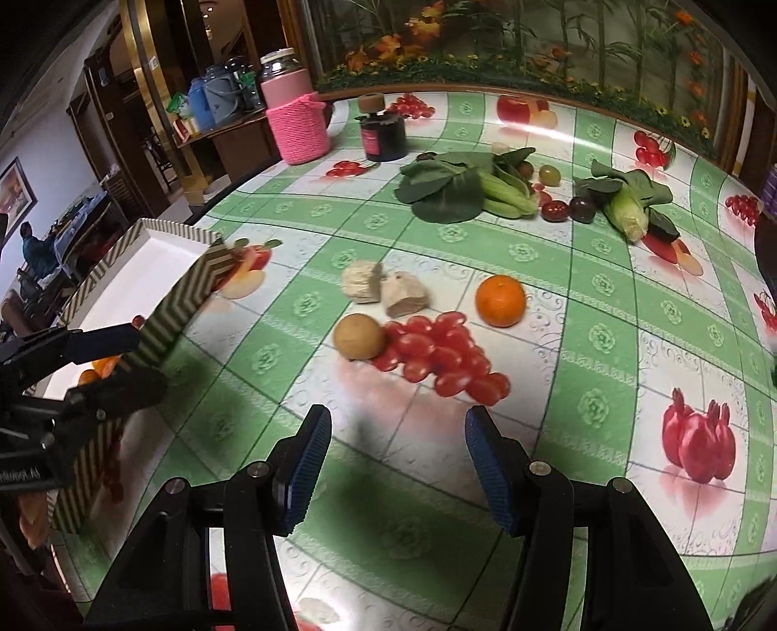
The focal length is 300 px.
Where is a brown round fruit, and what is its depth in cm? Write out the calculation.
Pixel: (360, 336)
Edge pixels: (331, 337), (386, 337)
Size in the image = 386 - 331 = 55 px
Actual size ≈ 3.0 cm
Depth = focal length · actual size / size in the image = 300 · 3.0 / 55 = 16.4 cm
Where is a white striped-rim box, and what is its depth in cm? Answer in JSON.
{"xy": [190, 287], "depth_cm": 20.4}
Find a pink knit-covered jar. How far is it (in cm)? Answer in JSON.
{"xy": [296, 122], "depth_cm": 31.9}
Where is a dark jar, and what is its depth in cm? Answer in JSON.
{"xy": [384, 134], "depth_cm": 30.5}
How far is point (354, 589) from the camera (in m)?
0.100
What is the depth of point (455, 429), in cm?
14.2
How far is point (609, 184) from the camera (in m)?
0.203
